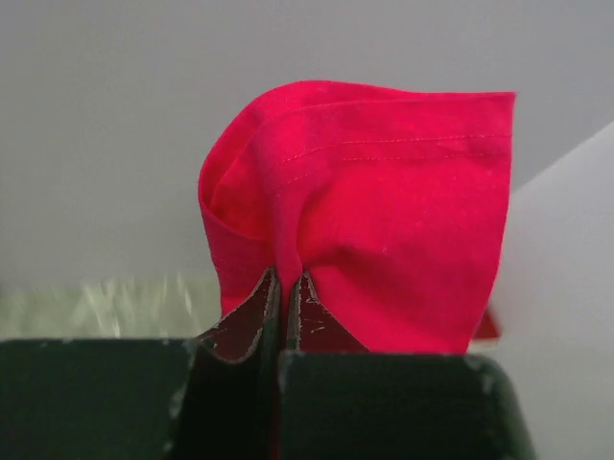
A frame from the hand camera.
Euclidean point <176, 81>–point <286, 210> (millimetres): 222
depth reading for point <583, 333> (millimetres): 645
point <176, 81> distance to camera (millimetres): 304
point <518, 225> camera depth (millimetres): 730
